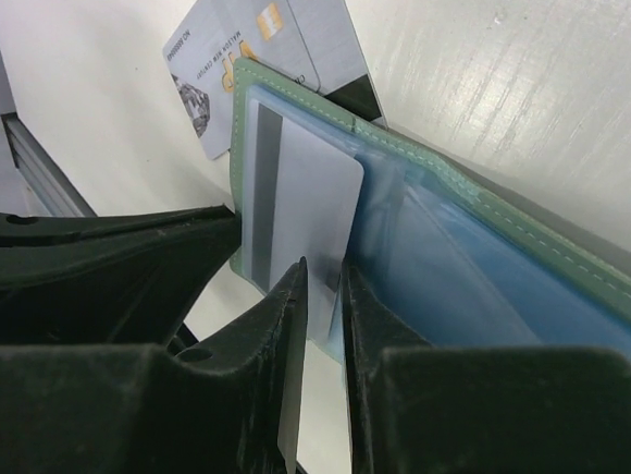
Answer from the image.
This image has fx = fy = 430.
Suppose the image is mirrored across its horizontal midline. Is the card holder at (477, 275) then left or right of centre?
Right.
Should a rope on the card holder at (477, 275) be pulled rightwards to centre it in the frame?
No.
